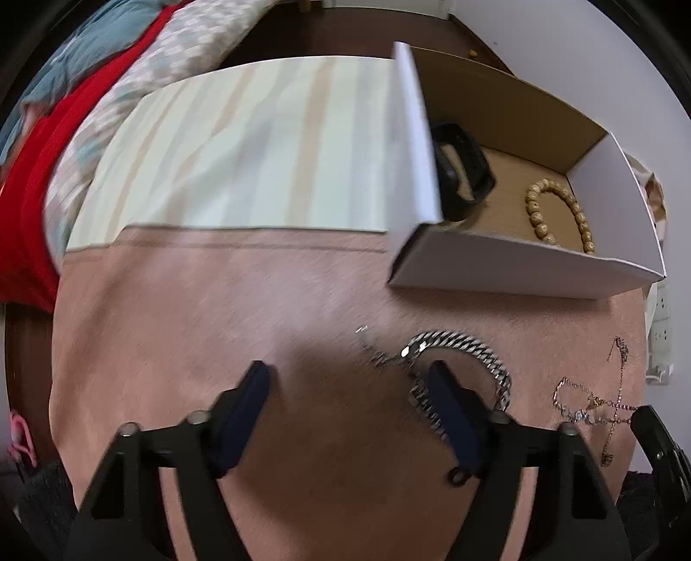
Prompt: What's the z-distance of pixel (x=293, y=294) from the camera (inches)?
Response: 5.3 inches

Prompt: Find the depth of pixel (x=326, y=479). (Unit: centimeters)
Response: 11.3 centimeters

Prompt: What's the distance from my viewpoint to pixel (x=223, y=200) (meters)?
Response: 0.142 meters

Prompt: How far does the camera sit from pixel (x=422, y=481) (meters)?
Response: 0.113 meters

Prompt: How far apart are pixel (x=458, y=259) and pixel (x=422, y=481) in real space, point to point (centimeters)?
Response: 11.7 centimeters

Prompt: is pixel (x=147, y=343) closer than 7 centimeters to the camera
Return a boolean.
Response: False

